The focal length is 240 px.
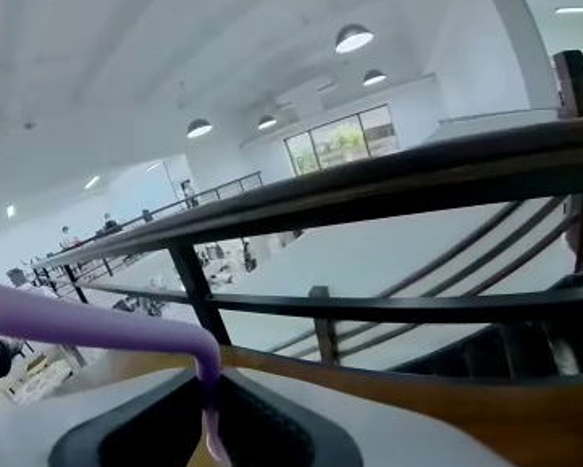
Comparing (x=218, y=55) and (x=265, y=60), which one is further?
(x=265, y=60)

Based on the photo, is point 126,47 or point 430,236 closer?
point 430,236

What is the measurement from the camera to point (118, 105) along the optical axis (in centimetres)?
390.4

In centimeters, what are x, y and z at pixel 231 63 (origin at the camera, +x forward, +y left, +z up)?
(463.9, 105.2, 369.8)

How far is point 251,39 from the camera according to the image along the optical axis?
408.7 cm

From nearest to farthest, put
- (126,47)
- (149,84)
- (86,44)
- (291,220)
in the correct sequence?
1. (291,220)
2. (86,44)
3. (126,47)
4. (149,84)

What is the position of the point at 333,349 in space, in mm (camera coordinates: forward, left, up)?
(2466, -484, -1187)

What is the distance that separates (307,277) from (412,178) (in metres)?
2.138

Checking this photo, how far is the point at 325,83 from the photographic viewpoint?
5.971 metres

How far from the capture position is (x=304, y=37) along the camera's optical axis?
4605 millimetres

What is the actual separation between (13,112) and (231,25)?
13.365 feet

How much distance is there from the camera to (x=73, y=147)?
132.71 inches

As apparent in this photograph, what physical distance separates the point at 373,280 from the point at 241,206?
75.30 inches

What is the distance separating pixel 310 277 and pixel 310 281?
4.9 centimetres

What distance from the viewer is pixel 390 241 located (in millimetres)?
1960

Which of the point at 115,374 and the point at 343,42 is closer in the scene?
the point at 115,374

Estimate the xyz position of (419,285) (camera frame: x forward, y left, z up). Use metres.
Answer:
(1.942, -1.028, -0.388)

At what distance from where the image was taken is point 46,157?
2.973 meters

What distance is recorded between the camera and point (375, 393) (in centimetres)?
33.6

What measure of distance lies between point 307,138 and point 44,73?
21.660ft

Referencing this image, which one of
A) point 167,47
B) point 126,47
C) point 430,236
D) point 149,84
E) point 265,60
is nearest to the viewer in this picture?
point 430,236

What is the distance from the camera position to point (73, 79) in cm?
257.4

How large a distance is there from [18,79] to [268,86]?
555.8 centimetres
